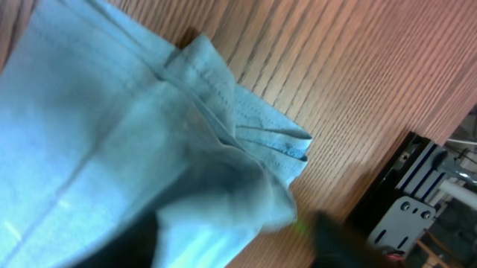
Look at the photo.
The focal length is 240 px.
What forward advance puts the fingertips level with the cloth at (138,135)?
2.3 inches
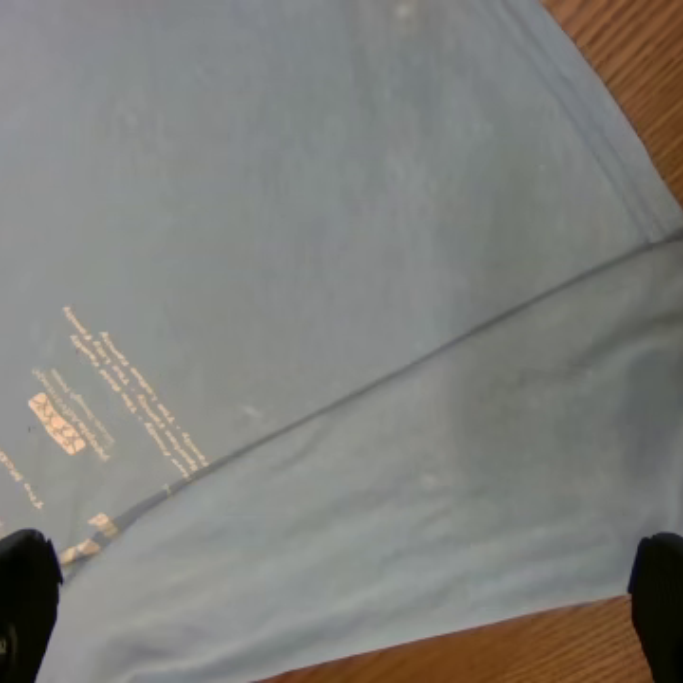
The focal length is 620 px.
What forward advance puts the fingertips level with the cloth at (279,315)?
7.4 inches
